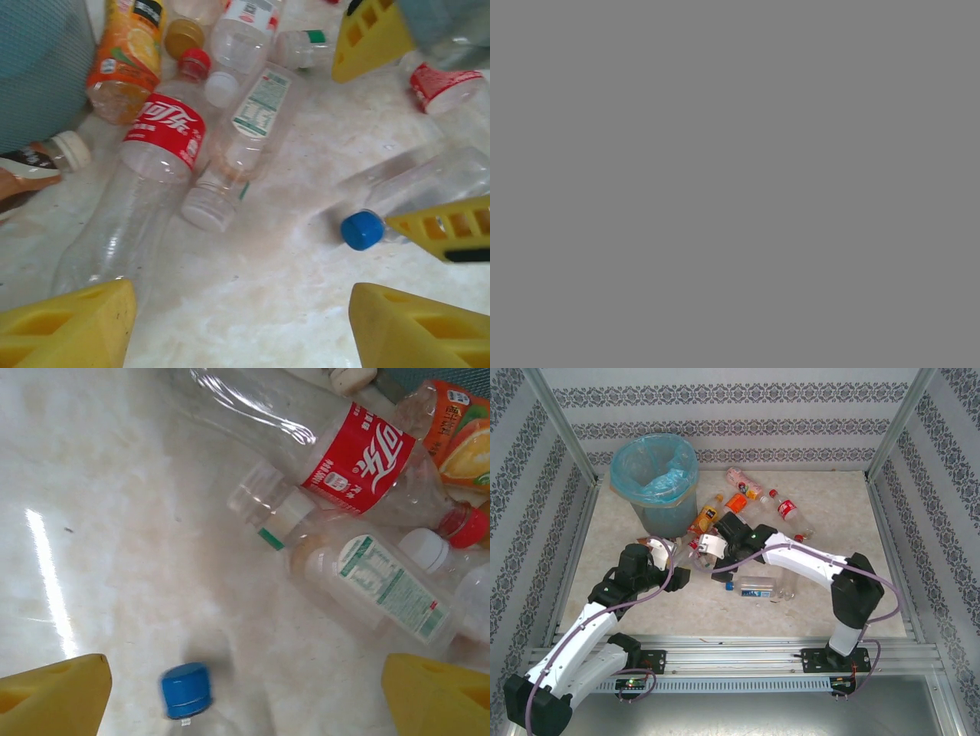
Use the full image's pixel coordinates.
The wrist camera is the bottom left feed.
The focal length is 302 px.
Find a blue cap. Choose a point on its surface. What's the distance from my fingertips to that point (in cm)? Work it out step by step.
Where the fingertips would meet: at (247, 669), depth ≈ 9.3 cm
Blue cap: at (185, 690), depth ≈ 17.1 cm
Ahead = object depth − fingertip depth = 17.1 − 9.3 = 7.8 cm
Right of the fingertips ≈ -3.5 cm
Down from the fingertips ≈ 4.2 cm
Total distance = √(ahead² + right² + down²) = √(7.8² + (-3.5)² + 4.2²) = 9.5 cm
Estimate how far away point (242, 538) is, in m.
0.225
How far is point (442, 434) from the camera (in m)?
0.192
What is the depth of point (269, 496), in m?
0.186
